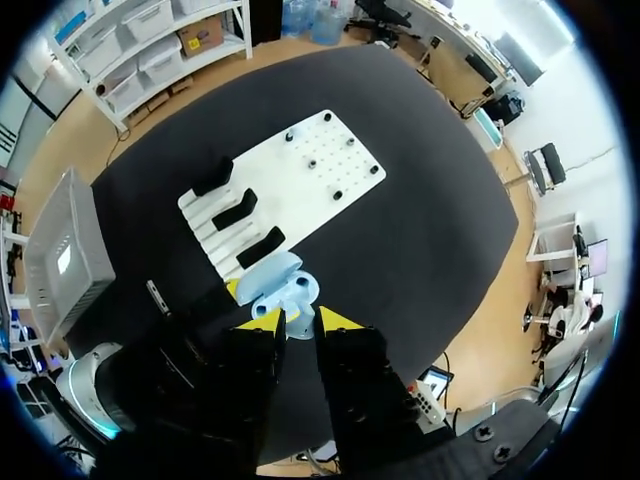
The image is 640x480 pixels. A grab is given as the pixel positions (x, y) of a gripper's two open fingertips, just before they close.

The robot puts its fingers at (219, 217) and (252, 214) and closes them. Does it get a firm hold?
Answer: No

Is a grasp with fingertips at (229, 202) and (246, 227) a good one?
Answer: Yes

